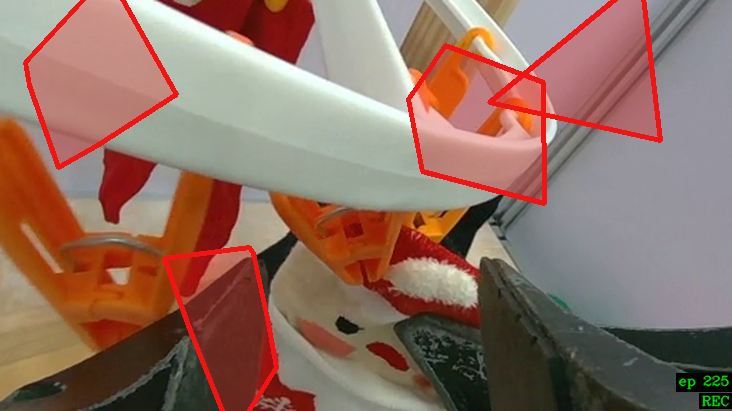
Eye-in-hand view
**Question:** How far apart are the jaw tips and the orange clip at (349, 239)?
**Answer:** 16 mm

